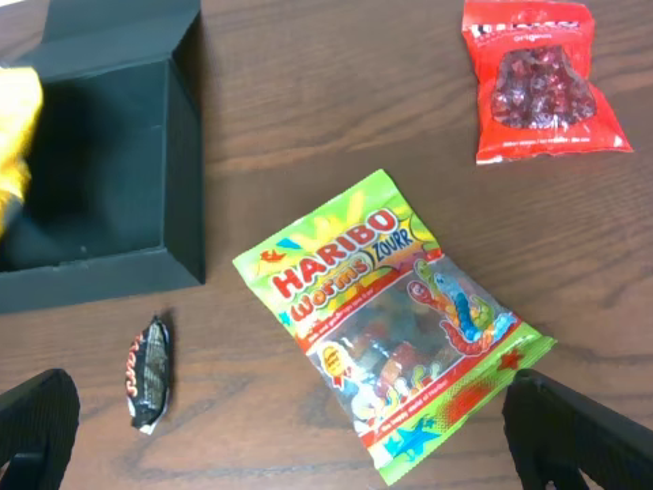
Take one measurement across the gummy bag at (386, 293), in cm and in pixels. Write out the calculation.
True span ~ 18.1 cm
Edge pixels: (324, 204), (470, 412)
Span in the image = sqrt((470 - 324)**2 + (412 - 204)**2) = 254 px
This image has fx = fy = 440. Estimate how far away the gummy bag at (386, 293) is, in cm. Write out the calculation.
Depth = focal length * true span / span in the image = 440 * 18.1 / 254 = 31.4 cm
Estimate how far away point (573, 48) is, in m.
0.375
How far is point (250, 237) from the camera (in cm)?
37.8
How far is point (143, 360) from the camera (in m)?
0.322
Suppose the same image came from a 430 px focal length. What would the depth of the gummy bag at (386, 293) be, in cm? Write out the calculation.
Depth = focal length * true span / span in the image = 430 * 18.1 / 254 = 30.6 cm
